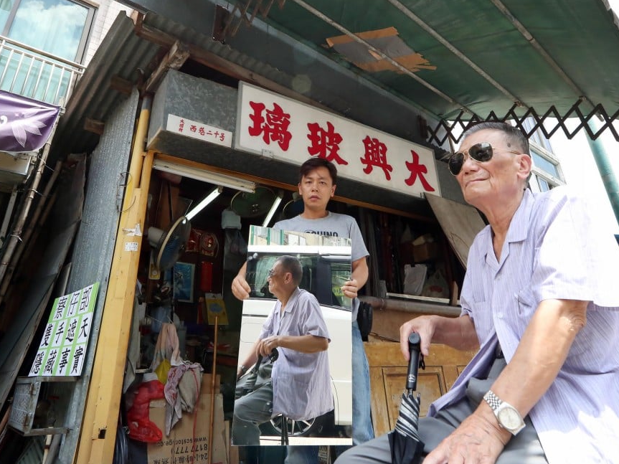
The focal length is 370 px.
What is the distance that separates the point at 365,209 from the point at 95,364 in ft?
11.5

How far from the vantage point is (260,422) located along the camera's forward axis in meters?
2.05

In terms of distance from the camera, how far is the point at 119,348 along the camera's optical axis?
9.35 ft

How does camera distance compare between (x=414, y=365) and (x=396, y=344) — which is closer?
(x=414, y=365)

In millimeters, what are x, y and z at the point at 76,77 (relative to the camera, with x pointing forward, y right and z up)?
(6423, -3926, 2613)

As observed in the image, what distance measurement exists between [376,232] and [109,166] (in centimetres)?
333

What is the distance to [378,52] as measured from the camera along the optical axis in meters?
4.15

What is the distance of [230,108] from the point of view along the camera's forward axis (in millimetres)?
3703

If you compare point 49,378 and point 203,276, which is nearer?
point 49,378

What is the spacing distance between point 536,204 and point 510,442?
808 mm

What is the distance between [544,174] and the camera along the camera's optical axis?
1097cm

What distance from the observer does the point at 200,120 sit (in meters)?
3.47

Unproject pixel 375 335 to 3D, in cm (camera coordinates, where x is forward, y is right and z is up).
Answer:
(414, 74, -116)

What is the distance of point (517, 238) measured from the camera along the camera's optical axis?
1.30 m

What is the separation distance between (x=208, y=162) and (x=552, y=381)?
3355mm

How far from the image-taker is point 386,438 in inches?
48.8

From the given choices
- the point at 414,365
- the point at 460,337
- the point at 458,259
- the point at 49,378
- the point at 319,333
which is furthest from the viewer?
the point at 458,259

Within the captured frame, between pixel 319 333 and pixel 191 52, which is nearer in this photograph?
pixel 319 333

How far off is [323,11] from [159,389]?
3860mm

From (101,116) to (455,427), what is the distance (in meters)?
5.14

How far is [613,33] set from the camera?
3314 mm

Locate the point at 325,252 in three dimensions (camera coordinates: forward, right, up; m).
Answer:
(2.39, 0.10, -0.13)

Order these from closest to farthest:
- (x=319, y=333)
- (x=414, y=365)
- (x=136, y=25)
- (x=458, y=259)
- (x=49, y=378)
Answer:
(x=414, y=365) → (x=319, y=333) → (x=49, y=378) → (x=136, y=25) → (x=458, y=259)
